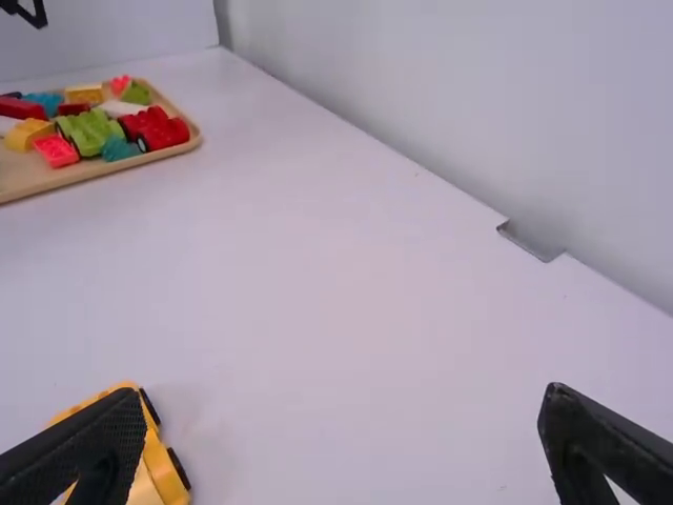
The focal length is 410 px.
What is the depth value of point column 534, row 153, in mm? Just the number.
423
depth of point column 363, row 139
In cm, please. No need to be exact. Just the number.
57
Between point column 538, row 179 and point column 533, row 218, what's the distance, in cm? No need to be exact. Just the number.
4
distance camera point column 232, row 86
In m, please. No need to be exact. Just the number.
0.70
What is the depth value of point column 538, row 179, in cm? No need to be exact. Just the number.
43
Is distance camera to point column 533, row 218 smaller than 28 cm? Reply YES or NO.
NO
